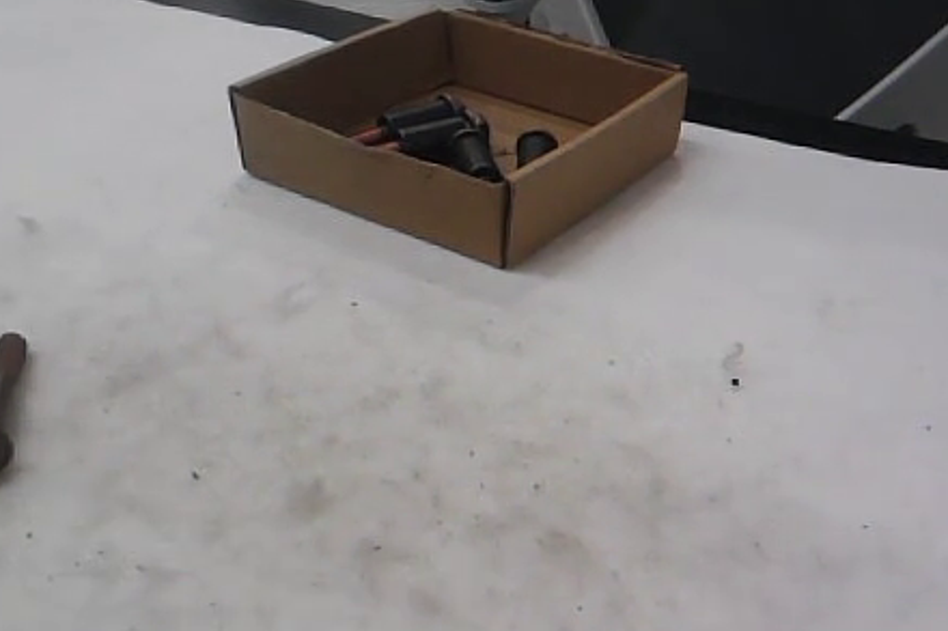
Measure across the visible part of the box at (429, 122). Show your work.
Actual size ≈ 17.8 cm
Edge pixels: (260, 75), (635, 180)
Size in the image = √((635 − 260)² + (180 − 75)²) = 389 px
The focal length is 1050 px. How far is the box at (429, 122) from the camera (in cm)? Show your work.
Distance = focal length × actual size ÷ size in the image = 1050 × 17.8 ÷ 389 = 48.0 cm
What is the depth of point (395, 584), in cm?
30.4
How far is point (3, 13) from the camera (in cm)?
63.0
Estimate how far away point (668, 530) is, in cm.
32.9
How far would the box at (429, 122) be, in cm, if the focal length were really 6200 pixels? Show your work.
Distance = focal length × actual size ÷ size in the image = 6200 × 17.8 ÷ 389 = 283.7 cm
